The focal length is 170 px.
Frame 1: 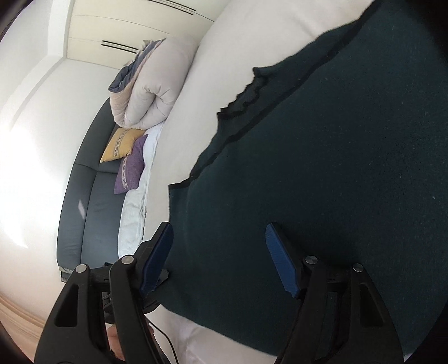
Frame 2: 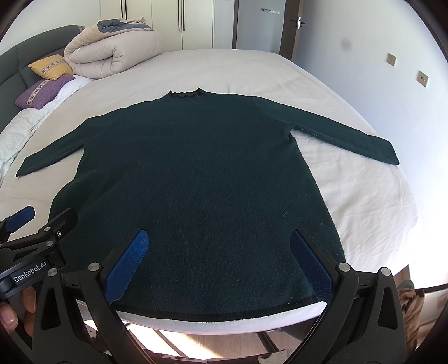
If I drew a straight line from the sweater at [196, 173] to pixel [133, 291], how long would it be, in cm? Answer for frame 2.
22.8 centimetres

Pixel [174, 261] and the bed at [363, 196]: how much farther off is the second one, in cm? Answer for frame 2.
7.1 centimetres

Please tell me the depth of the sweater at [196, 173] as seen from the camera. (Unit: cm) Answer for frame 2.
31.8 centimetres

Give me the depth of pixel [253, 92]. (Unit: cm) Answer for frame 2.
59.6 centimetres

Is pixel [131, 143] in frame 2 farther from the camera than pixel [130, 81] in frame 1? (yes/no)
no

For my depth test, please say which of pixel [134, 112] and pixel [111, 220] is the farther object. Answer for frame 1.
pixel [111, 220]

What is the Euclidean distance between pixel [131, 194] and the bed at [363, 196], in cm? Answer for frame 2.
48.0 centimetres

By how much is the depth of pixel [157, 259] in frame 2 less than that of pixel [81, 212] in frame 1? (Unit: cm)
94.0 centimetres

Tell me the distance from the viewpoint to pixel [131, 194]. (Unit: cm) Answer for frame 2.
28.5 centimetres

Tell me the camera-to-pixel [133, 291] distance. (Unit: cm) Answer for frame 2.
18.2 centimetres

